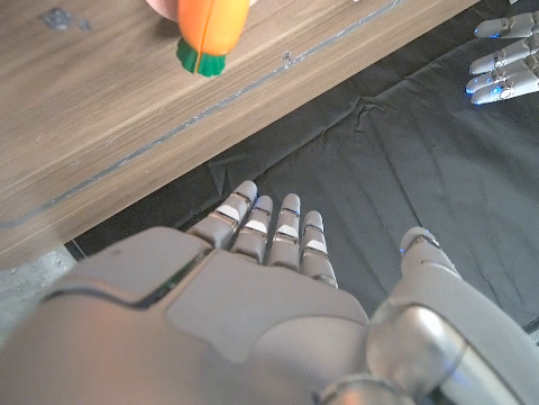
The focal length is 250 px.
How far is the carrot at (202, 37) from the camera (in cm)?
14.9
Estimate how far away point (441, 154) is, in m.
0.632
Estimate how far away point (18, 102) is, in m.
0.167
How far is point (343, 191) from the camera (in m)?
0.629
